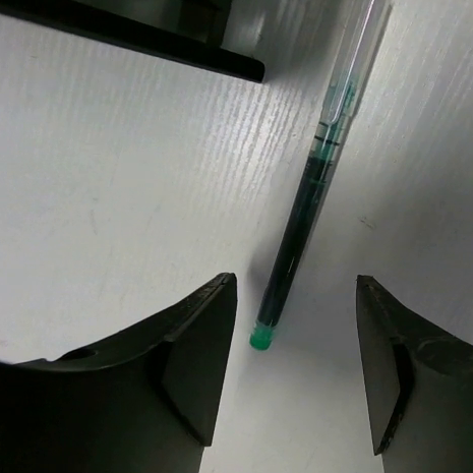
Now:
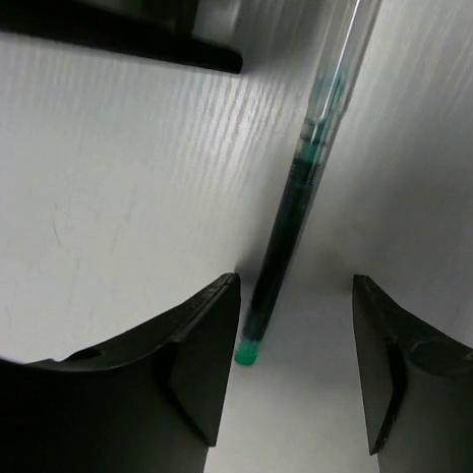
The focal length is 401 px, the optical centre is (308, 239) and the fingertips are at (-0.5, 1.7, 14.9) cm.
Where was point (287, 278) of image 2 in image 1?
[300, 267]
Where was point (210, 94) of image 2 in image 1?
[235, 99]
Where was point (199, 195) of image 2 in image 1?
[223, 191]
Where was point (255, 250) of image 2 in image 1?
[272, 240]
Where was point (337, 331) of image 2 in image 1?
[347, 319]
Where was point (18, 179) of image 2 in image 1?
[62, 171]
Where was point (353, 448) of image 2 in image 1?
[361, 438]
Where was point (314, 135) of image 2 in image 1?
[327, 136]
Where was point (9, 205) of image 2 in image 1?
[53, 197]
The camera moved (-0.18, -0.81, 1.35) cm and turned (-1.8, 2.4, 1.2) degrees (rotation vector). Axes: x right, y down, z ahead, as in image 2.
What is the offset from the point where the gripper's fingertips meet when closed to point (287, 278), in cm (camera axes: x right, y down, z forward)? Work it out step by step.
Same point in image 1: (300, 267)
Lens distortion: small
Without the rotation = (300, 267) rotated by (1.8, -2.4, -1.2) degrees = (284, 255)
Parallax in y = 255 - 278 = -23 px
Pixels from centre = 255 - 239 = 16 px
Depth = (focal length × move down - pixels from centre × move ahead) / parallax = (401 × (-0.81) - 16 × 1.35) / (-23) = (-324.81 - 21.6) / (-23) = -346.41 / (-23) = 15.1 cm
Right of the camera = (x - centre x) × depth / focal length = (287 - 308) × 15.1 / 401 = -0.8 cm
Down from the camera = (y - centre y) × depth / focal length = (278 - 239) × 15.1 / 401 = 1.5 cm
Offset = (right, down, depth) - fingertips = (-0.8, 1.5, 15.1) - (-0.5, 1.7, 14.9) = (-0.3, -0.2, 0.2) cm
Would closing now pinch that exact spot? yes
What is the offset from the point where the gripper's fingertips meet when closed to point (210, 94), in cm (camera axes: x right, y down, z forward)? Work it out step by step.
Same point in image 1: (235, 99)
Lens distortion: small
Without the rotation = (235, 99) rotated by (1.8, -2.4, -1.2) degrees = (213, 85)
Parallax in y = 85 - 94 = -9 px, too small to triangulate
Estimated depth ≈ 13.4 cm
Right of the camera = (x - centre x) × depth / focal length = (210 - 308) × 13.4 / 401 = -3.3 cm
Down from the camera = (y - centre y) × depth / focal length = (94 - 239) × 13.4 / 401 = -4.8 cm
Offset = (right, down, depth) - fingertips = (-3.3, -4.8, 13.4) - (-0.5, 1.7, 14.9) = (-2.8, -6.5, -1.5) cm
Would closing now pinch that exact spot? no
